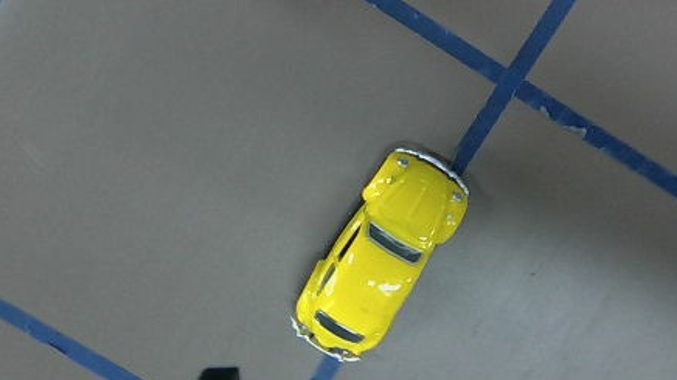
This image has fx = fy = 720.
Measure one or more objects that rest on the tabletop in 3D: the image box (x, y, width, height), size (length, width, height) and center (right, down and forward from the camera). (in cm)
- yellow toy car: [292, 147, 177, 214], [11.0, 4.6, 3.8], [2.0, 3.3, 35.8] cm

